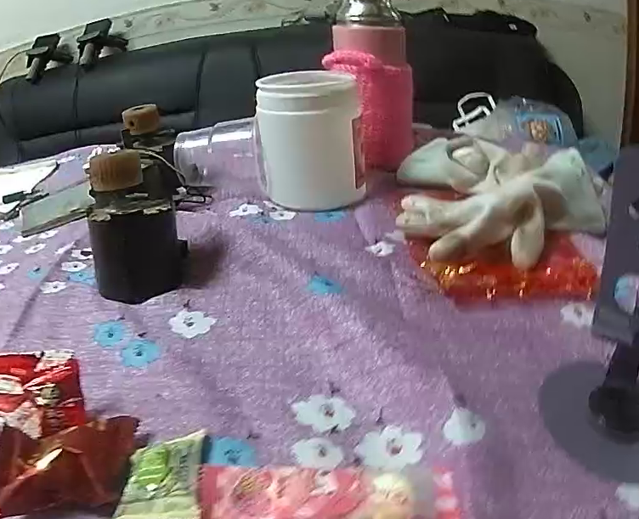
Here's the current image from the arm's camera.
**is the surface at x=588, y=46 behind the dark red bag at x=56, y=467 depth-wise
True or false?**
true

**Ranking the pink flask at x=370, y=76 and the pink pack at x=324, y=510 by distance from the camera, which comes out farther?**
the pink flask

**Does the camera see the green packet at x=162, y=480 from a shorter distance than the surface at x=412, y=8? True or false?**
true

**Depth-wise, the surface at x=302, y=29 or the surface at x=596, y=448: which comes first?**
the surface at x=596, y=448

**Does the camera see the surface at x=52, y=305 at a greater distance than the surface at x=141, y=407? True or false?**
true

**Less than 34 centimeters from the camera: is that where the surface at x=247, y=450 is? True or false?**
true

**Distance from the pink pack at x=324, y=510 to the pink flask at x=370, y=76? Roughly is fine.**
about 39 centimeters

